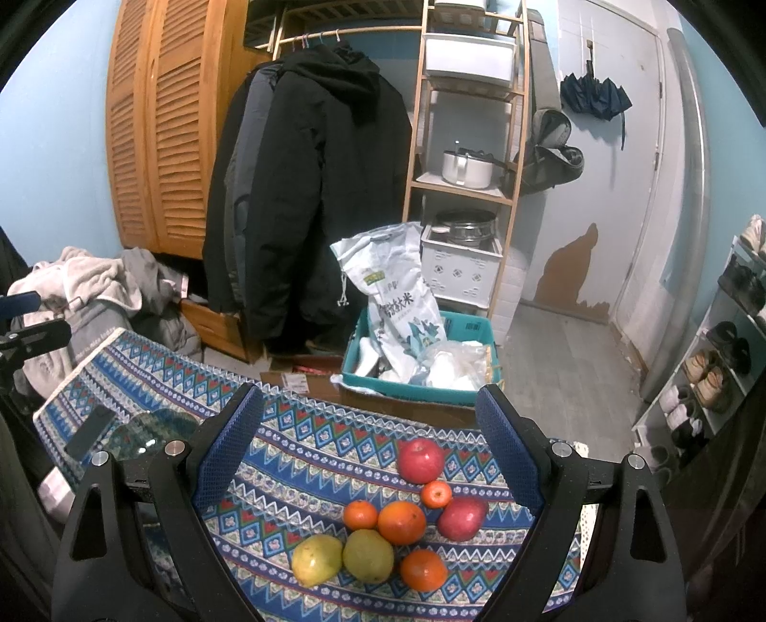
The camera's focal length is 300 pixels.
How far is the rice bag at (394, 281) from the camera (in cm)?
67.8
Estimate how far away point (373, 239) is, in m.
0.62
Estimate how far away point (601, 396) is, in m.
0.97
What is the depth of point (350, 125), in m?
0.61
